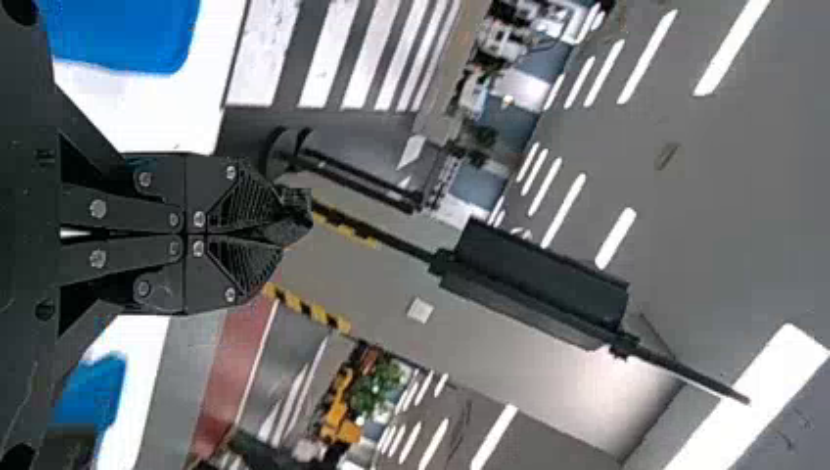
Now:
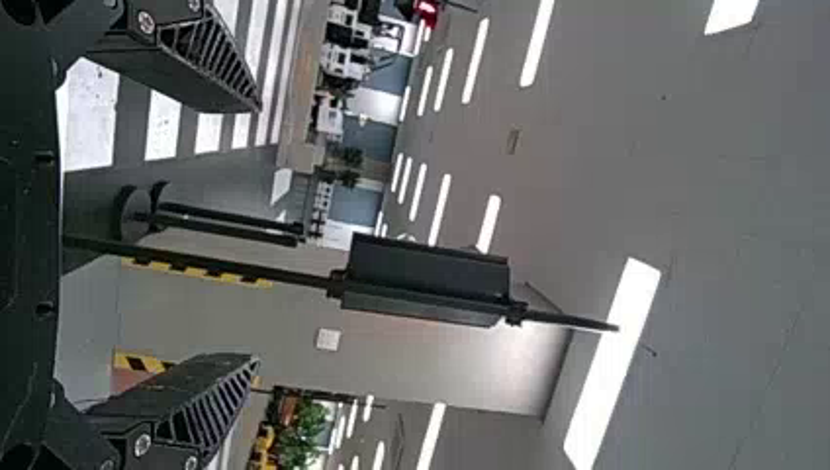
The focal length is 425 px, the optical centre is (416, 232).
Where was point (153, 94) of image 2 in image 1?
[318, 46]
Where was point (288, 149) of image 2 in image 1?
[426, 119]
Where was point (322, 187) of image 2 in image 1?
[450, 160]
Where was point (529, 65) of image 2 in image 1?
[713, 72]
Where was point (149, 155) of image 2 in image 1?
[303, 102]
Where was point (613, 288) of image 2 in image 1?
[752, 352]
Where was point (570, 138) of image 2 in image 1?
[744, 164]
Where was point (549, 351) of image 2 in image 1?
[649, 396]
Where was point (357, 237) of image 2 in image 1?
[472, 221]
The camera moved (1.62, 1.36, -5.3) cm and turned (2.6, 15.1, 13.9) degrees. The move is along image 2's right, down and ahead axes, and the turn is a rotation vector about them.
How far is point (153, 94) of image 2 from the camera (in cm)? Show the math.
In image 1: (318, 46)
Lens distortion: small
With the camera's turn undone = (318, 46) rotated by (-2.6, -15.1, -13.9) degrees = (147, 94)
Parallax in x = 147 − 153 = -6 px, too small to triangulate
Depth ≈ 218.0 cm
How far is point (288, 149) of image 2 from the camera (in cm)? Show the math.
In image 1: (426, 119)
Lens distortion: small
With the camera's turn undone = (426, 119) rotated by (-2.6, -15.1, -13.9) degrees = (287, 150)
Parallax in x = 287 − 288 = -1 px, too small to triangulate
Depth ≈ 636.8 cm
